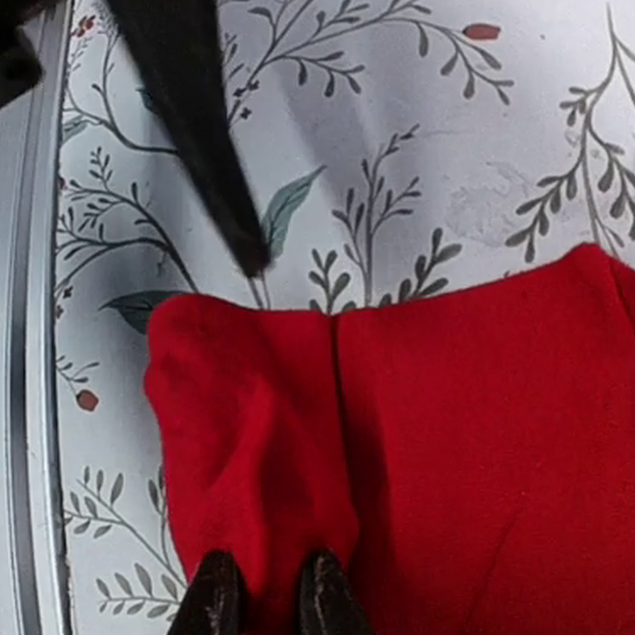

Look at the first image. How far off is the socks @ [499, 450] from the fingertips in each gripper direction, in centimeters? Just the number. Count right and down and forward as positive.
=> [4.4, -1.4, 1.5]
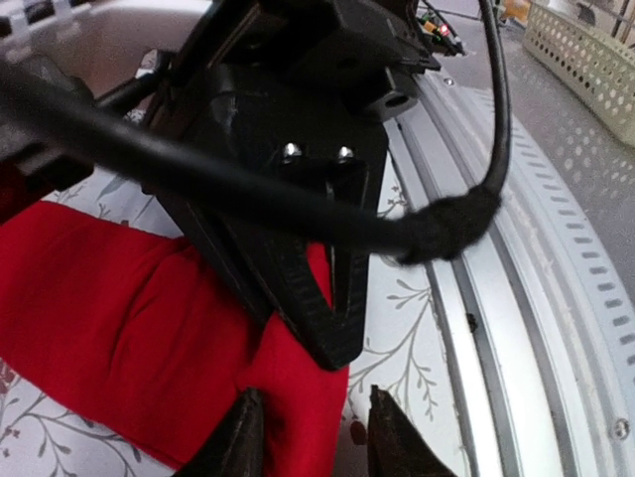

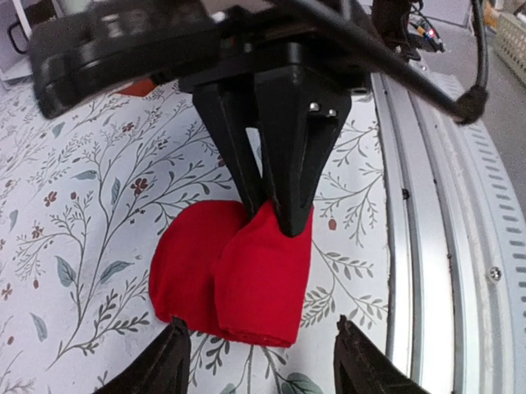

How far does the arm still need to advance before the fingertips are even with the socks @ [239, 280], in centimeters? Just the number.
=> 2.8
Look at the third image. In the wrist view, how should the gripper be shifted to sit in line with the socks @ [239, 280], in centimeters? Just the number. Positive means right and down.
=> [-1.0, -0.2]
